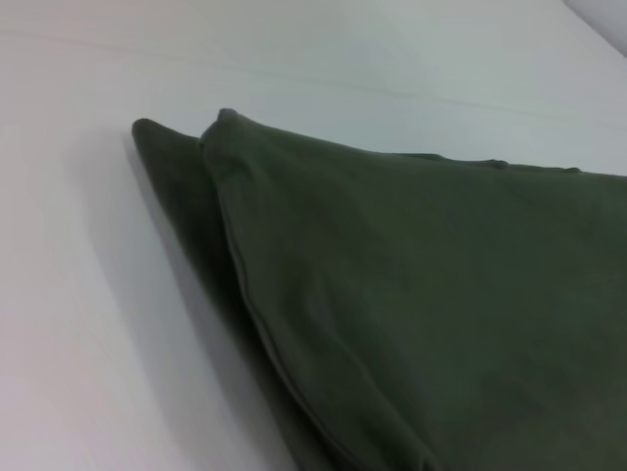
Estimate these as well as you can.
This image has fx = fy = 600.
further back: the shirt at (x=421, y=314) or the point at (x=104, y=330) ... The shirt at (x=421, y=314)
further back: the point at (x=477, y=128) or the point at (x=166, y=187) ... The point at (x=477, y=128)
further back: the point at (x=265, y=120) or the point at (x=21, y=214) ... The point at (x=265, y=120)
